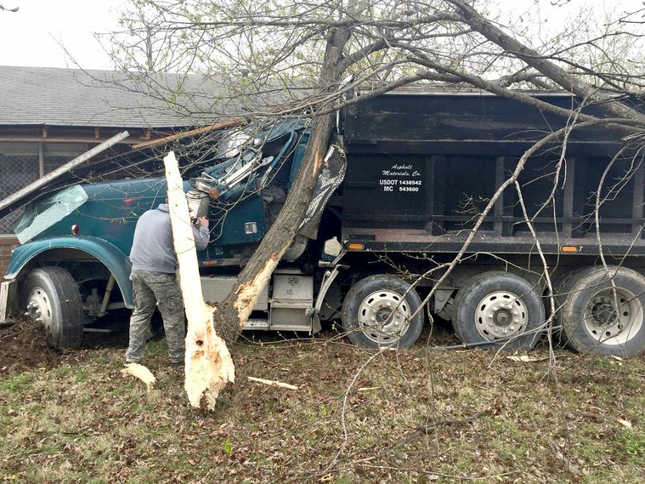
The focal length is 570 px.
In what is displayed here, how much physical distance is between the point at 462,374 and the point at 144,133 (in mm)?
6180

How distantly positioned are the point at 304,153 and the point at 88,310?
3.17 metres

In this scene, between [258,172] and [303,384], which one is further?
[258,172]

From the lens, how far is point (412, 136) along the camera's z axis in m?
6.43

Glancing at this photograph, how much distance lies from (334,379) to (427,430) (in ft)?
4.93

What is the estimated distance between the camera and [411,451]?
4.16m

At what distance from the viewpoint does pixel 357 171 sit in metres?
6.58

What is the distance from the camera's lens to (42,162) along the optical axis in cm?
930

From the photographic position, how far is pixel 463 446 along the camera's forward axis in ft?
13.8

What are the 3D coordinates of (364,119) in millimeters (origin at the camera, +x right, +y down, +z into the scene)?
(466, -1366, 6409)

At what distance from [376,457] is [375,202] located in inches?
129

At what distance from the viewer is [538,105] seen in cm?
529

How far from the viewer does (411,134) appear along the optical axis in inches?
253

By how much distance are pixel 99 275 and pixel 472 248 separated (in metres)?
4.47

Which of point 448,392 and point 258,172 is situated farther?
point 258,172

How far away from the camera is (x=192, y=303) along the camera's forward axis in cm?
522

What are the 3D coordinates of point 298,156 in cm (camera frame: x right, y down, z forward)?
(-30, -107, 715)

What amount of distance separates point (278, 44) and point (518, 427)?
483 cm

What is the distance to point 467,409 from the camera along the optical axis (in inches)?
189

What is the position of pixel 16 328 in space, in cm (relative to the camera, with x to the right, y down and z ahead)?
(-336, 95, 632)

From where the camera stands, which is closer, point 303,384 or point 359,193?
point 303,384
